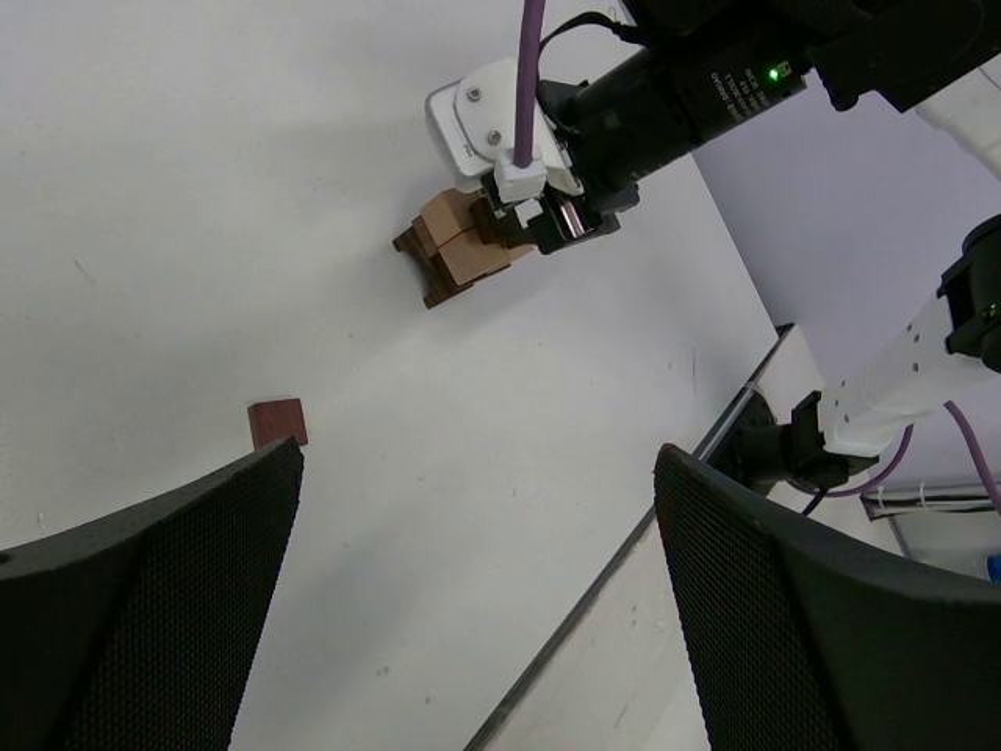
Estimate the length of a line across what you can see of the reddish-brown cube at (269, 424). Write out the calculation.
Physical span ≈ 3.2 cm
Endpoints: (250, 427), (304, 421)
Span in pixels = √((304 - 250)² + (427 - 421)²) = 54 px
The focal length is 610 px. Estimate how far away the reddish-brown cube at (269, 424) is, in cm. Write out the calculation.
Depth = focal length × physical span / span in pixels = 610 × 3.2 / 54 = 36.1 cm
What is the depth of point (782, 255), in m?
0.854
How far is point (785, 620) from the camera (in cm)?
7.9
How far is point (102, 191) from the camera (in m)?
0.347
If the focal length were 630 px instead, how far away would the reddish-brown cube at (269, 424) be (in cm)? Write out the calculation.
Depth = focal length × physical span / span in pixels = 630 × 3.2 / 54 = 37.3 cm
